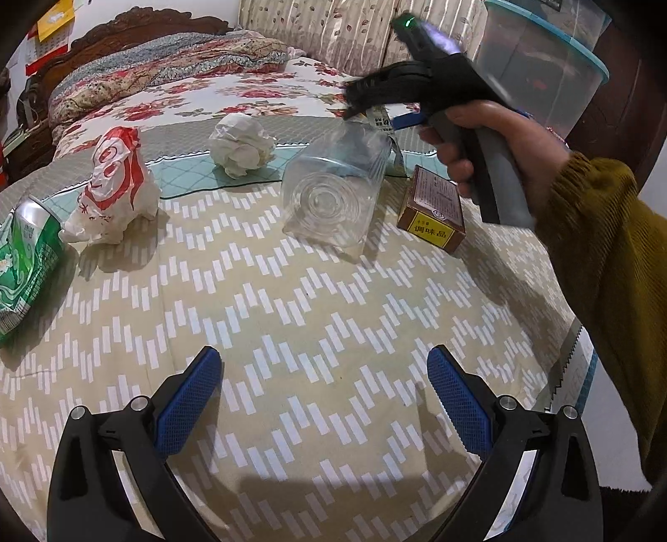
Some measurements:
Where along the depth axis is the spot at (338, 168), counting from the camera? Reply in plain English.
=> Close to 14.3 centimeters.
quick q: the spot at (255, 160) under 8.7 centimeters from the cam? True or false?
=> False
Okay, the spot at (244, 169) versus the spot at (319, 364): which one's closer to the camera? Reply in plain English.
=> Closer: the spot at (319, 364)
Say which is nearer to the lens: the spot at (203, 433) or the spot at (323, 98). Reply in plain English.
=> The nearer one is the spot at (203, 433).
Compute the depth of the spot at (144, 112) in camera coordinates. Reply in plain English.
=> The depth is 51.4 centimeters.
